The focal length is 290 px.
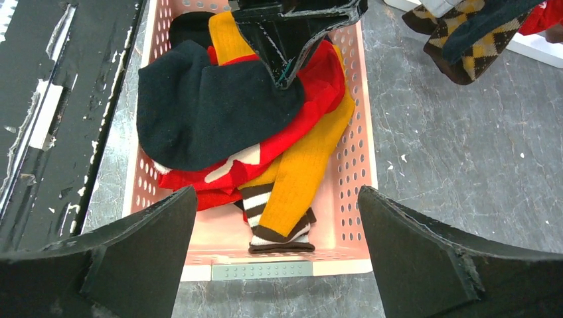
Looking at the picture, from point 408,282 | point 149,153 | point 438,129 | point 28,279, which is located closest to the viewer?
point 28,279

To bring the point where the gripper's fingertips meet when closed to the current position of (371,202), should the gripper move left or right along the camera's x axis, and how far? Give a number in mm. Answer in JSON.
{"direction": "right", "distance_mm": 43}

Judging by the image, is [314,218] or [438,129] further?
[438,129]

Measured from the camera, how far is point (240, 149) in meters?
0.256

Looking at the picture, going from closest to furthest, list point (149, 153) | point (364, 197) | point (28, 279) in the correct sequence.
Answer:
1. point (28, 279)
2. point (364, 197)
3. point (149, 153)

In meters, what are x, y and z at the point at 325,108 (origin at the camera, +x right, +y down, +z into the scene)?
(0.045, -0.051, 0.285)

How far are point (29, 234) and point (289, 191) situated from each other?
0.244m

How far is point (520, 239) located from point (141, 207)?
46.9 centimetres

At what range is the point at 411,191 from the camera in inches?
14.41

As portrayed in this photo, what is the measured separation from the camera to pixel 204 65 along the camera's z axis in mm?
270

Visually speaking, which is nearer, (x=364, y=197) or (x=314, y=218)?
(x=364, y=197)

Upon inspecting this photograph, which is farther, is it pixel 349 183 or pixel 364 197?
pixel 349 183

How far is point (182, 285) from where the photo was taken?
0.280 metres

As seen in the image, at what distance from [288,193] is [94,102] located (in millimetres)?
229

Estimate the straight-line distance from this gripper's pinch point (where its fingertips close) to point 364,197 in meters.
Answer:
0.044

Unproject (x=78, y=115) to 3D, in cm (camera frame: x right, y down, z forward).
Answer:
(-21.2, -4.7, 29.8)

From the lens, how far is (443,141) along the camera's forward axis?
39.8 cm

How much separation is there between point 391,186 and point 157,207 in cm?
31.3

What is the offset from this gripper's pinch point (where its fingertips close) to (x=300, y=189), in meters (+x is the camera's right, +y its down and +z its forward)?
(0.021, 0.012, 0.131)

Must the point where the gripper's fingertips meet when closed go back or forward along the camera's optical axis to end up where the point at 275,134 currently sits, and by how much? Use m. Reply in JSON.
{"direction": "forward", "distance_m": 0.122}

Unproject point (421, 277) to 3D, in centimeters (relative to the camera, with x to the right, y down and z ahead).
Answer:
(4.2, 3.5, 8.5)

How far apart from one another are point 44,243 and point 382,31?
48.4cm

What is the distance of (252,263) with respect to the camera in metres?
0.221

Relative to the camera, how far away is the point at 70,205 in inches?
10.86

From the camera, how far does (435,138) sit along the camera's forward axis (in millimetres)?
396

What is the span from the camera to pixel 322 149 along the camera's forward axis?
0.292m

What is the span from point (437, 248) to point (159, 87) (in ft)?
0.747
